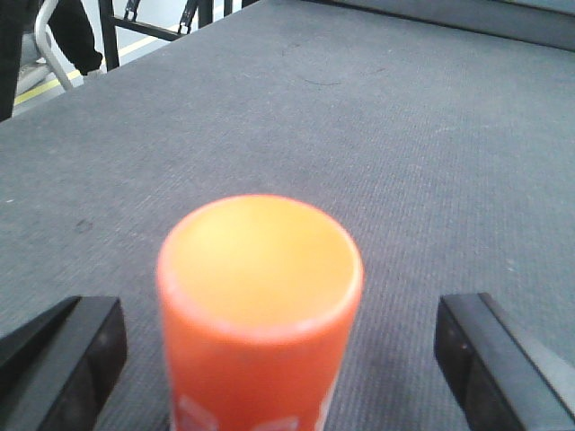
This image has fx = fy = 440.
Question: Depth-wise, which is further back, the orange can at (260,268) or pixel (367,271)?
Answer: Pixel (367,271).

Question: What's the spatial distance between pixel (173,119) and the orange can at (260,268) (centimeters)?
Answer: 20.9 cm.

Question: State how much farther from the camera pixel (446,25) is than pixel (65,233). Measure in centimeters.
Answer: 31.3 cm.

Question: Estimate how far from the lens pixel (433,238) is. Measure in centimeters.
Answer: 20.7 cm.

